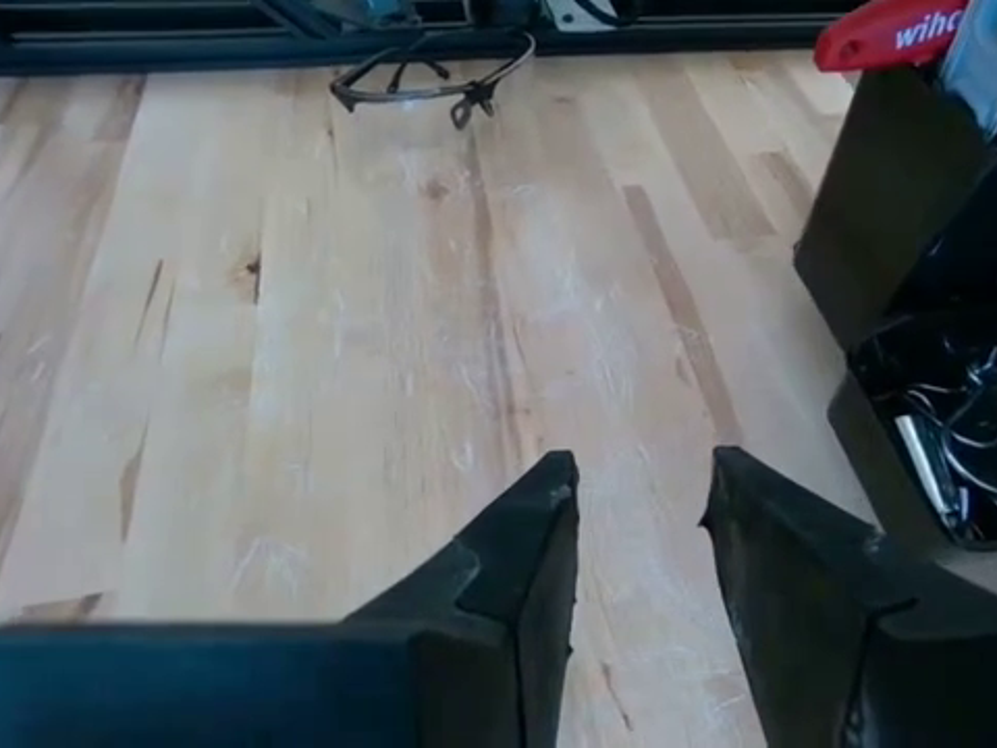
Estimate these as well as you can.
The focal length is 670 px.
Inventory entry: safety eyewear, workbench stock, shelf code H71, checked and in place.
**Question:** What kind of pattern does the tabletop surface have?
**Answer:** Wood grain in long planks

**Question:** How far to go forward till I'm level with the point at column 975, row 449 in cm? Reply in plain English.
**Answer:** About 15.0 cm, forward only.

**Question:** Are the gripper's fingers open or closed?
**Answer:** The gripper's fingers are open, with a gap between them.

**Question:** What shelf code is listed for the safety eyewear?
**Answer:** The shelf code listed is H71.

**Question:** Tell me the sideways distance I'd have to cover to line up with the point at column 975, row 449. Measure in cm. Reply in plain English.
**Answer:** 15.2 cm to the right, approximately.

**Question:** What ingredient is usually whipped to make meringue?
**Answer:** Egg whites, usually with sugar

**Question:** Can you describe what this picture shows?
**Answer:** Two dark gripper fingers reach over a light wooden work surface, with a pair of glasses at the back and a dark container holding tools and small items on the right.

